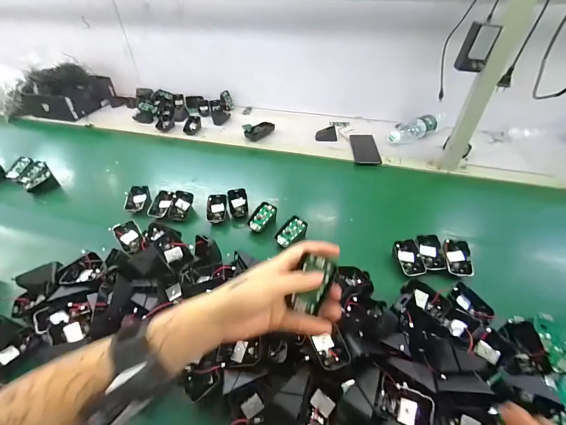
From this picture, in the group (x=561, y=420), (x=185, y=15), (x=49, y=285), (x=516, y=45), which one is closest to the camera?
(x=561, y=420)

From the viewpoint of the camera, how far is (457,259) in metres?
0.536

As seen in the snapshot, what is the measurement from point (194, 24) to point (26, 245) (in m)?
0.867

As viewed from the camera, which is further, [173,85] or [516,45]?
[173,85]

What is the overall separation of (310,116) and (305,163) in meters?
0.208

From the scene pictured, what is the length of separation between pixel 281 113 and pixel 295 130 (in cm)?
15.0

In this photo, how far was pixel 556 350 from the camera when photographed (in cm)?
41.3

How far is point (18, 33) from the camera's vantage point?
118.6 cm

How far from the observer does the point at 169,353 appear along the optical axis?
0.870ft

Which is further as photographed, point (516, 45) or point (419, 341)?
point (516, 45)

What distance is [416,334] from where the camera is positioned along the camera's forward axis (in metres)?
0.412

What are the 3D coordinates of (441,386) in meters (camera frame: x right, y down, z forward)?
(0.202, 0.221, 0.358)

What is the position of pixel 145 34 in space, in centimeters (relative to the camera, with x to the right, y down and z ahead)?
(-51.5, -66.6, 105.1)

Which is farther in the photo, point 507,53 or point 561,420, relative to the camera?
point 507,53

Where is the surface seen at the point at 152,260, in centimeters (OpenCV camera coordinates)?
(-22.7, 8.4, 49.0)

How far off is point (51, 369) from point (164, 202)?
457 millimetres

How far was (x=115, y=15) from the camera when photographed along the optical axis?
102.5cm

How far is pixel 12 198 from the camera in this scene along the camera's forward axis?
764 mm

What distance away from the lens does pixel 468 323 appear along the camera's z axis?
0.435 metres

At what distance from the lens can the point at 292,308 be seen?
1.041ft

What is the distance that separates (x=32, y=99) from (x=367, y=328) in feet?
4.489

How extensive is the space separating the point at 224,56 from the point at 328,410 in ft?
3.613

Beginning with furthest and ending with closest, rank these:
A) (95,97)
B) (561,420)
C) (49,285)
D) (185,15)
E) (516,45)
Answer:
(95,97)
(185,15)
(516,45)
(49,285)
(561,420)
